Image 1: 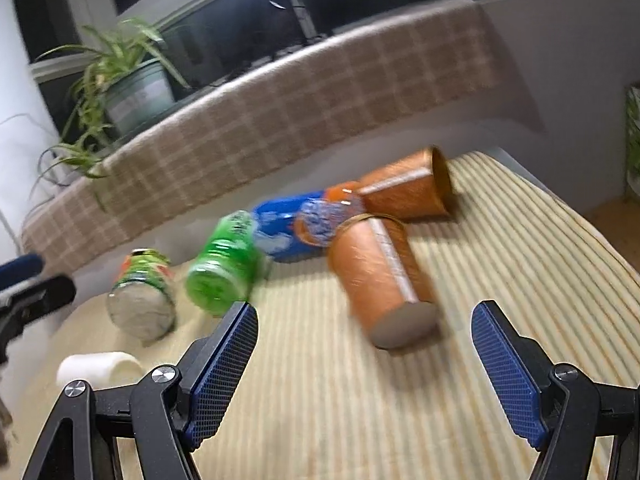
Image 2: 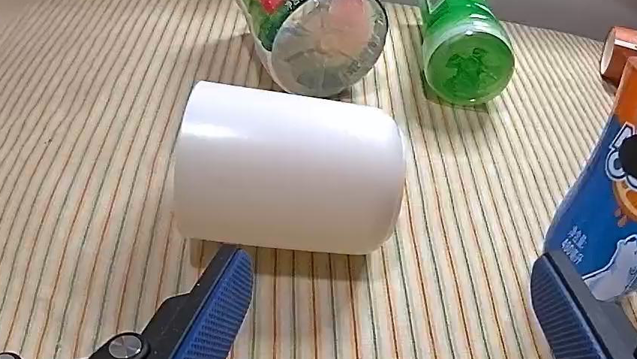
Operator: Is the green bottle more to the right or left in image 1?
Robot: left
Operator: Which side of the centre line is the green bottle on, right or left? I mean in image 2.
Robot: right
